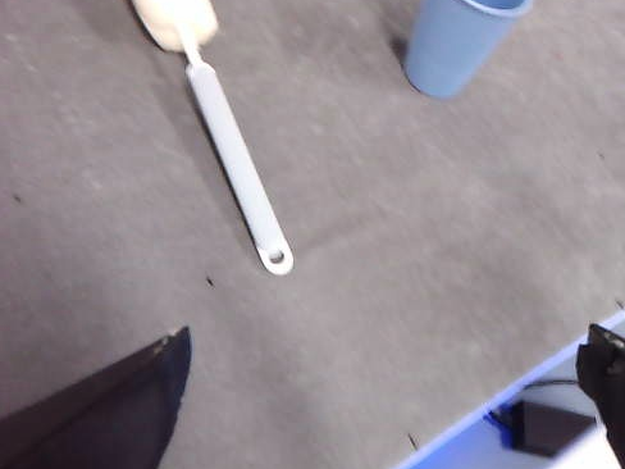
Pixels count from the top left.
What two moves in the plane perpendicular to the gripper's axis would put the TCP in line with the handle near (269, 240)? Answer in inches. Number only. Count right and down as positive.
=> -3.1, 2.7
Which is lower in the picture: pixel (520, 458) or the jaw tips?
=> pixel (520, 458)
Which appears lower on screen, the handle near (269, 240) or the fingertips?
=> the fingertips
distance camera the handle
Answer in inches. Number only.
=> 15.1
